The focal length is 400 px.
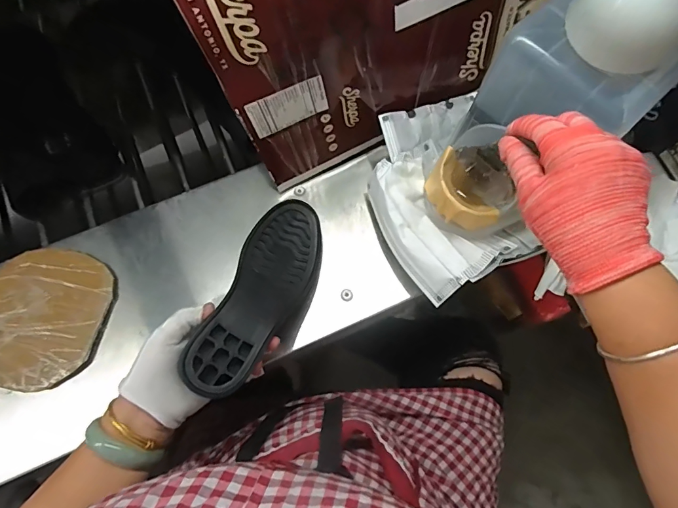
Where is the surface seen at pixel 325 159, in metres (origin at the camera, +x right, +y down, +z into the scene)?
(-0.016, -0.118, 0.505)

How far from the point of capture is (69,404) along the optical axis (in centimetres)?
45.2

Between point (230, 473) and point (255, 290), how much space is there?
0.561 ft

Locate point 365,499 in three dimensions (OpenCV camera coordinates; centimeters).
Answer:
(1.9, 17.3, 28.6)

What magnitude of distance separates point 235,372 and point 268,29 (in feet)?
1.000

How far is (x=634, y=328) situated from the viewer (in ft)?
0.771

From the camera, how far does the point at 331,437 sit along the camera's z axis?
17.11 inches

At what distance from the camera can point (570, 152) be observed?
24.4cm

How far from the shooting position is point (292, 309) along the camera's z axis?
43.1cm

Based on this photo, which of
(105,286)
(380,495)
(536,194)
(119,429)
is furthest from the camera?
(105,286)

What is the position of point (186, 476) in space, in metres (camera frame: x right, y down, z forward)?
(-0.110, 0.162, 0.301)

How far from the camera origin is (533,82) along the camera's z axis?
34.5cm

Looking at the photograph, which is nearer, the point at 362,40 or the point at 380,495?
the point at 380,495

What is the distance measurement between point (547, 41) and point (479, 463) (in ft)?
1.602

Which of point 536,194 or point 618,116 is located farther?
point 618,116

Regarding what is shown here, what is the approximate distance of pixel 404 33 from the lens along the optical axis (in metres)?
0.394

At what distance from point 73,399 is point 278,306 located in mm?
249

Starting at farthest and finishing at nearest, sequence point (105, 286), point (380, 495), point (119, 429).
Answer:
point (105, 286) > point (119, 429) > point (380, 495)

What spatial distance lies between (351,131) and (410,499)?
0.407 metres

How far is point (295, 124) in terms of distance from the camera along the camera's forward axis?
436mm

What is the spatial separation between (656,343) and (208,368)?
34.7 centimetres

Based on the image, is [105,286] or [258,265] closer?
[258,265]

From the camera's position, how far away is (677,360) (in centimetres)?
22.3
